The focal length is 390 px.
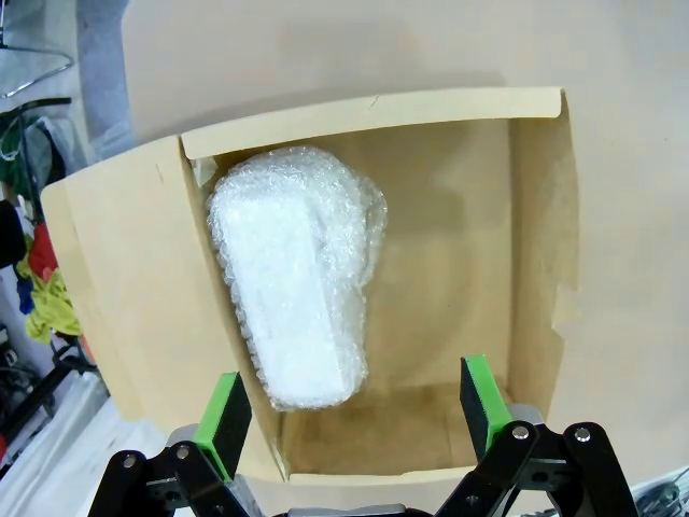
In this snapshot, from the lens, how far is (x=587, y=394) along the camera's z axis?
311 millimetres

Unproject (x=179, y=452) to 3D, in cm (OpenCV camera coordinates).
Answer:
(-4.7, 5.2, 9.4)

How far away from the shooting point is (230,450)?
0.112 meters

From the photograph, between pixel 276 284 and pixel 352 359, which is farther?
pixel 352 359

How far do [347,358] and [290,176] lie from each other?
0.106m

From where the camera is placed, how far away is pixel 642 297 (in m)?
0.270

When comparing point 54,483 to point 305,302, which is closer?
point 305,302

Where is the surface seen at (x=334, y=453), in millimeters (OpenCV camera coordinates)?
(-10, 138, 264)

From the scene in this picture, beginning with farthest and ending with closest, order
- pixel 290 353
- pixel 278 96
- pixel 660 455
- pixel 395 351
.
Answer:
pixel 660 455, pixel 395 351, pixel 278 96, pixel 290 353

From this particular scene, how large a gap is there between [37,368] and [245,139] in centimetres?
227.8

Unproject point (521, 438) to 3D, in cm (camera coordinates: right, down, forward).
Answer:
(4.6, 4.6, 8.9)

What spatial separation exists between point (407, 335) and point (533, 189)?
0.144 m

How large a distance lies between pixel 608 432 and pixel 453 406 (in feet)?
0.699

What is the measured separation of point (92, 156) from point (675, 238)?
1531mm

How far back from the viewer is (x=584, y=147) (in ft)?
0.763

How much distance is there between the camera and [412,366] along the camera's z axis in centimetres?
30.6

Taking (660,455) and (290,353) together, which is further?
(660,455)

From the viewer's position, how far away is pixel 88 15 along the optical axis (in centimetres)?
97.1

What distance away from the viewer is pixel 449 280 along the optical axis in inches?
10.89

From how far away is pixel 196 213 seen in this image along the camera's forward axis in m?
0.186

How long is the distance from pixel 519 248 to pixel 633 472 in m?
0.389

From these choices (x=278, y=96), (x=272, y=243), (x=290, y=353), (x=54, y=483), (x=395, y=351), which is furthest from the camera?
(x=54, y=483)

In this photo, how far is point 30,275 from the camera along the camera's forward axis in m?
1.082
